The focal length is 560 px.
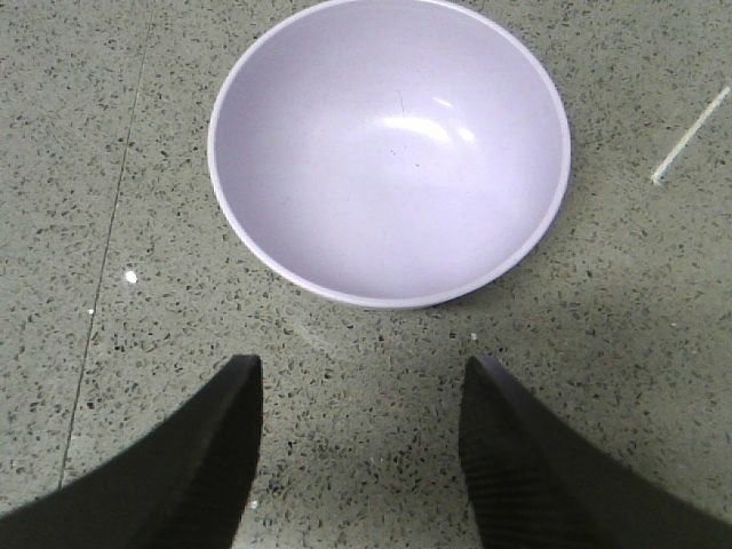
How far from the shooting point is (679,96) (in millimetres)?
287

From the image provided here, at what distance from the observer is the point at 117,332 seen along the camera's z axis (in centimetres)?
24.5

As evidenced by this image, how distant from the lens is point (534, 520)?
79mm

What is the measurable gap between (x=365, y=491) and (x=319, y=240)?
0.101 m

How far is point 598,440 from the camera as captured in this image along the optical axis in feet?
0.743

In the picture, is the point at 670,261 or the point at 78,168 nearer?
the point at 670,261

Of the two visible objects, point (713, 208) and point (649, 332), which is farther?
point (713, 208)

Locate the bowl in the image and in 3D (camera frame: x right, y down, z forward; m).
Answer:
[389, 150], at (0.012, -0.050, 0.264)

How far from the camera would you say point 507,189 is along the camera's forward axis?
23.4 cm

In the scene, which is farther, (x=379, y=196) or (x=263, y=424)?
(x=379, y=196)

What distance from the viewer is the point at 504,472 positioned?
0.093 metres

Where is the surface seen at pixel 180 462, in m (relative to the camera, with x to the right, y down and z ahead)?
(-0.025, 0.028, 0.077)

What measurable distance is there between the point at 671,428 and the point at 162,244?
0.228 m

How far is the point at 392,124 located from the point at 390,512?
16.6 centimetres

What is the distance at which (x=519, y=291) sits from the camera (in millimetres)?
249

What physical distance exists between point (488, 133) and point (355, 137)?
61mm

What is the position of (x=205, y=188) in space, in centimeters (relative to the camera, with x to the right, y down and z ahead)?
(-7.5, -3.3, 26.9)

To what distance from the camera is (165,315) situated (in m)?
0.247
